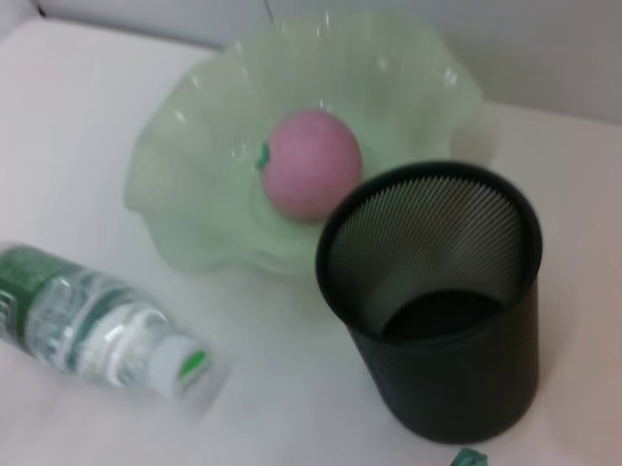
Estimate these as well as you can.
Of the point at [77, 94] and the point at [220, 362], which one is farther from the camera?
the point at [77, 94]

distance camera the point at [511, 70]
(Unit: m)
about 0.371 m

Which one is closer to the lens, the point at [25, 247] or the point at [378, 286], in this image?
the point at [378, 286]

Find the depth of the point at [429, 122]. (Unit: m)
about 0.363 m

